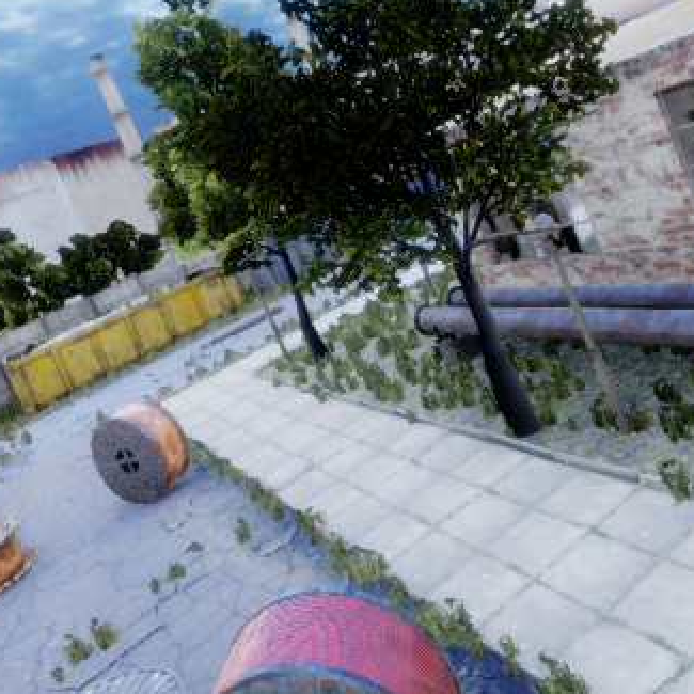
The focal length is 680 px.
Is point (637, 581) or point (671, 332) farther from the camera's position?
point (671, 332)

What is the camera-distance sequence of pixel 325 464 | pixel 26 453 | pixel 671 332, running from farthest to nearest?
pixel 26 453 > pixel 325 464 > pixel 671 332

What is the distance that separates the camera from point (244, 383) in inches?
878

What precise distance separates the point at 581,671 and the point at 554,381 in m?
6.78

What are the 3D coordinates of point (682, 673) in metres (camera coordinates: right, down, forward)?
(2.92, 2.77, 6.86)

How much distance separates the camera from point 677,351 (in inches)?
486

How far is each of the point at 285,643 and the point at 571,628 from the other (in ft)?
11.4

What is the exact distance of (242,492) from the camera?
14.4 m

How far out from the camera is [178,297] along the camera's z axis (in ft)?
115

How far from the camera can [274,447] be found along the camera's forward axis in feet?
52.4

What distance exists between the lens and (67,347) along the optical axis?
3265 centimetres

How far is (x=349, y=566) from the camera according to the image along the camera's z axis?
10.1 m

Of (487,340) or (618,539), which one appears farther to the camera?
(487,340)

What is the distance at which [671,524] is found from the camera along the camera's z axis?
8617 mm

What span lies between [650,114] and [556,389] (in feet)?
17.9

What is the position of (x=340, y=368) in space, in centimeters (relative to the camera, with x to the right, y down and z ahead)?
(-22, 43, 1863)

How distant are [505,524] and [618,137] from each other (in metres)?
8.07

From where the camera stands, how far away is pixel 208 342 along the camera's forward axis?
30275mm

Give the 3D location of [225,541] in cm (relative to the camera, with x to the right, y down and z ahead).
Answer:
(-217, 326, 1272)

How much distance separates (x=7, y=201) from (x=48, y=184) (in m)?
4.75

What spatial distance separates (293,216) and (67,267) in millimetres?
36545

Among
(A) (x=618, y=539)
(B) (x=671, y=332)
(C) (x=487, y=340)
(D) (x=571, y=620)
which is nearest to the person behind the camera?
(D) (x=571, y=620)

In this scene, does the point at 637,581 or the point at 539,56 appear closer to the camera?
the point at 637,581
